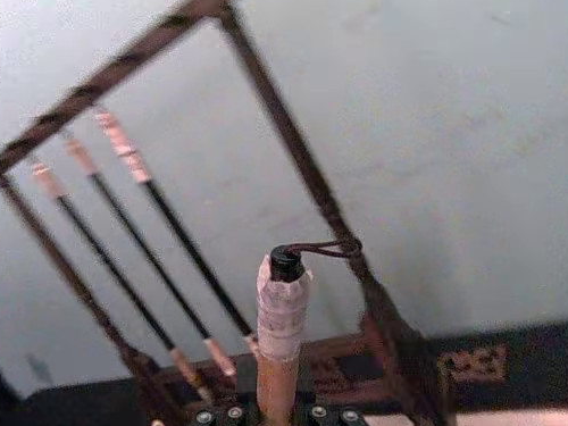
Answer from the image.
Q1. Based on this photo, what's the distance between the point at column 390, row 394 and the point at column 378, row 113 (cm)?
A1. 20.8

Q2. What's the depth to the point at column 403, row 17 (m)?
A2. 0.310

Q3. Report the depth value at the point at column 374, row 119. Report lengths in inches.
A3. 13.9

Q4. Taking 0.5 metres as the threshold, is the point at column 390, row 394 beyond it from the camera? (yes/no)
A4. no

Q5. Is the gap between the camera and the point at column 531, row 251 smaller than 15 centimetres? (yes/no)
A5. no

